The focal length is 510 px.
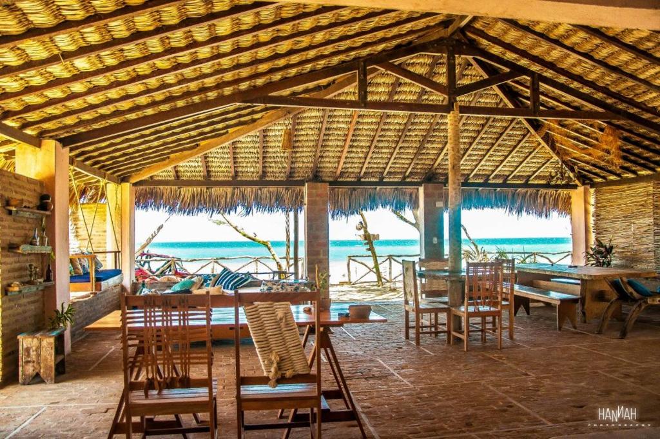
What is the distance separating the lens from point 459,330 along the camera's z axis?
20.7ft

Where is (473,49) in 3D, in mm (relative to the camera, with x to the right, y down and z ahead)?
(1993, -2361, 7066)

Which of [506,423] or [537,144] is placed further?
[537,144]

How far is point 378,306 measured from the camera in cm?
933

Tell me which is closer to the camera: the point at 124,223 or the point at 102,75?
the point at 102,75

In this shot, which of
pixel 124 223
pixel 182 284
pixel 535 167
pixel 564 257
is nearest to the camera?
pixel 182 284

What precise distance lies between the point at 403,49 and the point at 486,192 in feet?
17.1

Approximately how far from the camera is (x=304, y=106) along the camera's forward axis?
6562 millimetres

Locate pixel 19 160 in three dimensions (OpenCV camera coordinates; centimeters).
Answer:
(-330, -63, 540)

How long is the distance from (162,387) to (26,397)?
210 cm

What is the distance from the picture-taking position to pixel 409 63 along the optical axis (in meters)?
7.52

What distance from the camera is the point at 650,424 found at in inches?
133

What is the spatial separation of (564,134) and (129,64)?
765 cm

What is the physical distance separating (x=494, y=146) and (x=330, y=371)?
6562 millimetres

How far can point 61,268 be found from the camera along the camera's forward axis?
5.56m

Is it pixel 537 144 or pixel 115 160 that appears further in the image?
pixel 537 144

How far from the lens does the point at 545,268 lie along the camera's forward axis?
7.86 meters

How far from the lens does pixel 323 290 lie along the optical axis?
8.60 m

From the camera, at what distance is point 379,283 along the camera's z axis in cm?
1308

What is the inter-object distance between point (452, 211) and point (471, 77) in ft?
8.58

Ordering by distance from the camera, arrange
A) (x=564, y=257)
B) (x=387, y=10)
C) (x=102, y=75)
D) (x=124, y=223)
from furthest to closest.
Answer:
1. (x=564, y=257)
2. (x=124, y=223)
3. (x=387, y=10)
4. (x=102, y=75)

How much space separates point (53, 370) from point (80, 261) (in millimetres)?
4243

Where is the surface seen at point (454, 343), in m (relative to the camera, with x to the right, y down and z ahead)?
(1.48, 1.47, 6.02)
